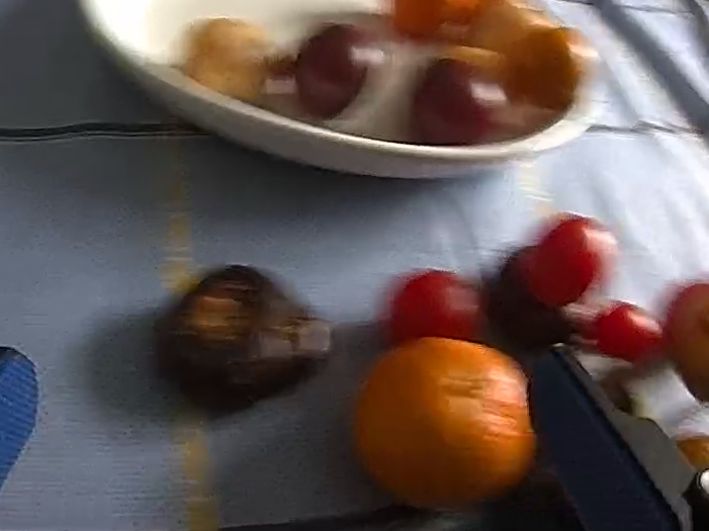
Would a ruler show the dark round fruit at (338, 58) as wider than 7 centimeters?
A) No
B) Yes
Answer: A) No
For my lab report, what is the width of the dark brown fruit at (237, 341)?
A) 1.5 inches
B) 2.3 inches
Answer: A) 1.5 inches
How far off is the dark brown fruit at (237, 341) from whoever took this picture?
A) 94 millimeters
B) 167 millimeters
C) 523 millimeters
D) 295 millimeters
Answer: B) 167 millimeters
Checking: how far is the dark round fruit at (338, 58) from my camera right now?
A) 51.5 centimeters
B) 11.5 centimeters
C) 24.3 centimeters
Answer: C) 24.3 centimeters
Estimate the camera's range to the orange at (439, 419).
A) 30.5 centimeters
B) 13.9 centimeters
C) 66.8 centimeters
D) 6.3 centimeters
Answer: B) 13.9 centimeters
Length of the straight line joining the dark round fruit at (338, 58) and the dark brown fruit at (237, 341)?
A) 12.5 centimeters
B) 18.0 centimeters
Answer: A) 12.5 centimeters
